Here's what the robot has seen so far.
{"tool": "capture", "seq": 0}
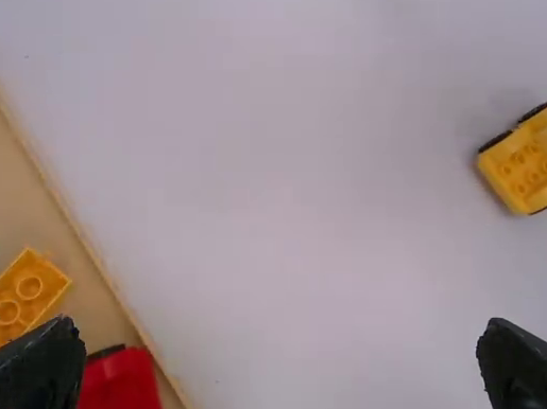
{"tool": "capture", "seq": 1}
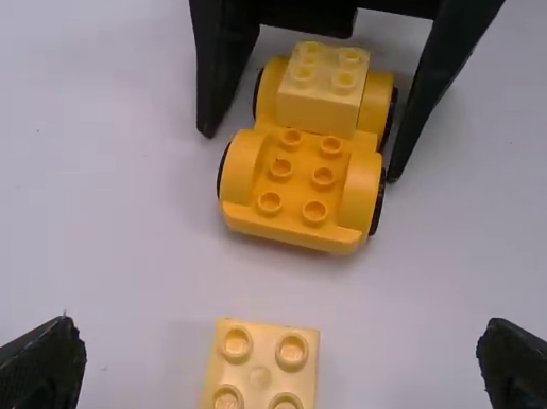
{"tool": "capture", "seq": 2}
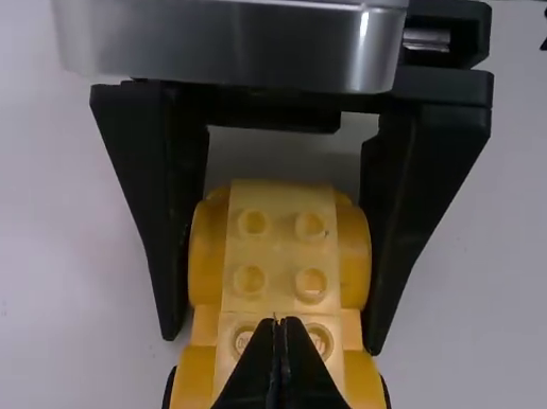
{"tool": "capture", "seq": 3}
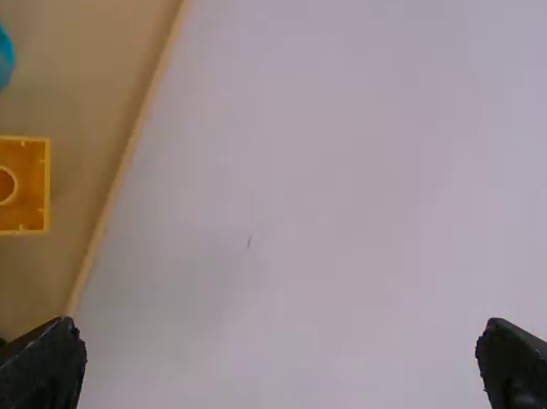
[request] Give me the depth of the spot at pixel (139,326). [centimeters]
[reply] Close to 17 centimetres.
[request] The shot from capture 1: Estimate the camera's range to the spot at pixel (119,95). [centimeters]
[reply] Maybe 21 centimetres.
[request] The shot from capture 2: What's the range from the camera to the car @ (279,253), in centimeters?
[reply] Roughly 12 centimetres.
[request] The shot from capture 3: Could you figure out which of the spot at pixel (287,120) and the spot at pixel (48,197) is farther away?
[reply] Probably the spot at pixel (287,120).
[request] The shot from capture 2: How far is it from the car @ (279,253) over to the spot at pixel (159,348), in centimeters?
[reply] 6 centimetres or so.
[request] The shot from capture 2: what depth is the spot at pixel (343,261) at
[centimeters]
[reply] Approximately 12 centimetres.
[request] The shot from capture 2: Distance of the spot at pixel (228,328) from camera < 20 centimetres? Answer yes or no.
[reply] Yes.
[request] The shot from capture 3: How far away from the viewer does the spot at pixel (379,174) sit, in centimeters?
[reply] Roughly 21 centimetres from the viewpoint.
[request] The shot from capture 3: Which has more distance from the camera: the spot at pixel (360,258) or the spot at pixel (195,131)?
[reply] The spot at pixel (360,258), by depth.
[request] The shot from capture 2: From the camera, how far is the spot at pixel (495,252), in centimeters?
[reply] Somewhere near 16 centimetres.
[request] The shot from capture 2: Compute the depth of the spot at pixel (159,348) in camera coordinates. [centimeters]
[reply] It's roughly 14 centimetres from the lens.
